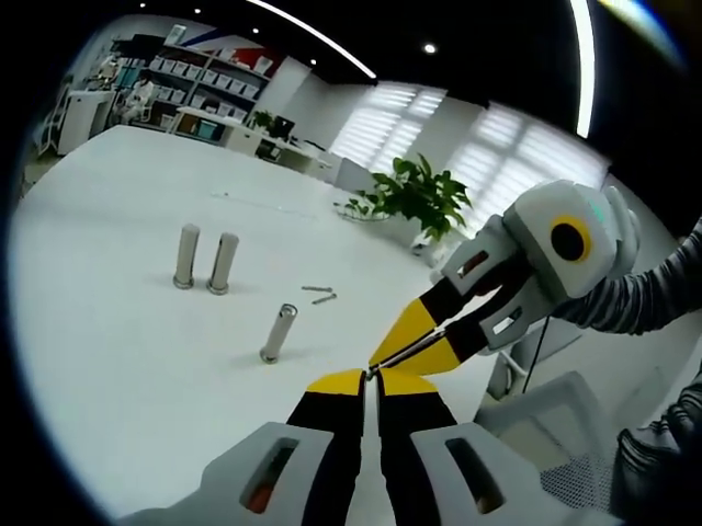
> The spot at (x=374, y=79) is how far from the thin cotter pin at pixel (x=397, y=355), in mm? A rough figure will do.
5145mm.
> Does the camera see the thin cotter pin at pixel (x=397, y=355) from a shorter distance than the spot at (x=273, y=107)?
Yes.
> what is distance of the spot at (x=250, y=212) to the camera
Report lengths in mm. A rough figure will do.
424mm.
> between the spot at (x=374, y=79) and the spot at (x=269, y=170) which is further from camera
The spot at (x=374, y=79).
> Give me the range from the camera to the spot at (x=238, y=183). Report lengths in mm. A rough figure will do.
523mm.
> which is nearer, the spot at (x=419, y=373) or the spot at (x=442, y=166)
The spot at (x=419, y=373).
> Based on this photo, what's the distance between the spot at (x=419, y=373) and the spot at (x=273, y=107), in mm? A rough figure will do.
5663mm.
